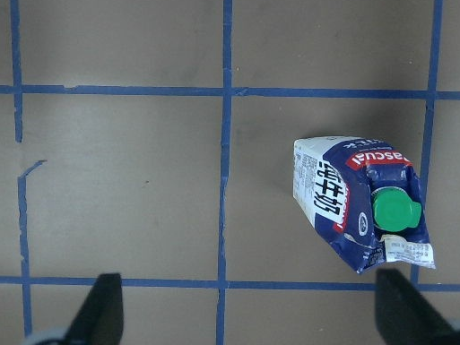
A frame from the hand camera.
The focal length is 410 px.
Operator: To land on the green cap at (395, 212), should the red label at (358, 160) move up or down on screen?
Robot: down
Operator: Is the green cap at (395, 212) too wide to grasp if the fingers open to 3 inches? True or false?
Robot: false
